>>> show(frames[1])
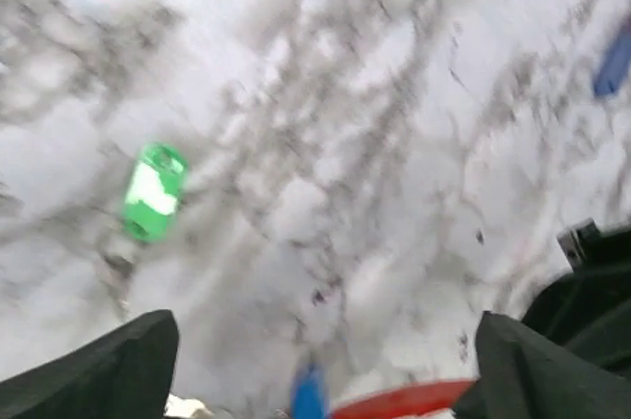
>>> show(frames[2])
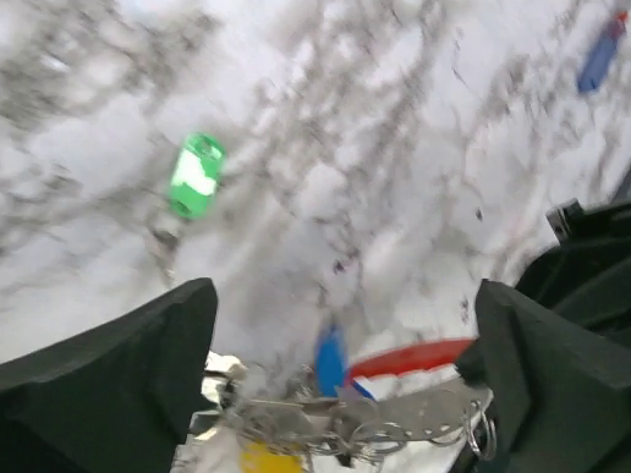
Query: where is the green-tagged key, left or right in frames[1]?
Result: left
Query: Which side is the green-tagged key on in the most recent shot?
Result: left
